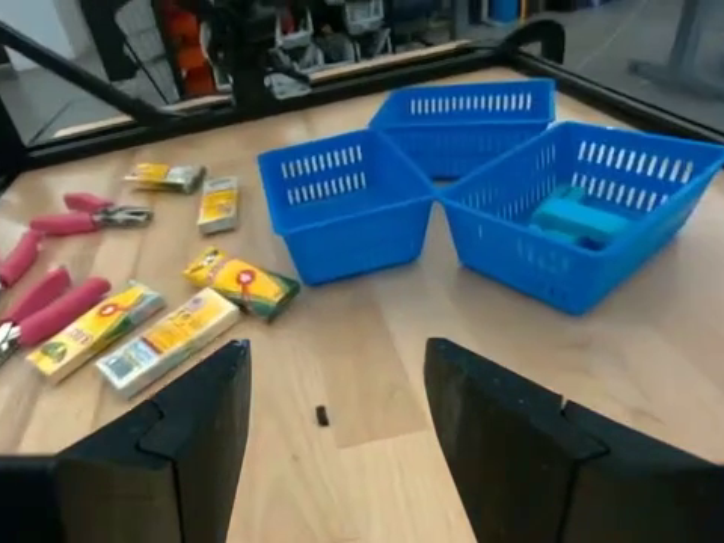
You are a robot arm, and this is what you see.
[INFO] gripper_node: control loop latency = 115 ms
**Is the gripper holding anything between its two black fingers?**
No, the gripper's fingers are open with nothing held between them.

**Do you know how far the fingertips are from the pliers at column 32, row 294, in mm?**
372 mm

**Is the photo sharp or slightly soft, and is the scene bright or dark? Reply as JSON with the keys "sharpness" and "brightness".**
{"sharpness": "slightly soft", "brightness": "bright"}

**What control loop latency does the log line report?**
The log line reports a control loop latency of 115 ms.

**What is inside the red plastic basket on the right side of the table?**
The basket on the right is blue, not red, and it holds some teal objects.

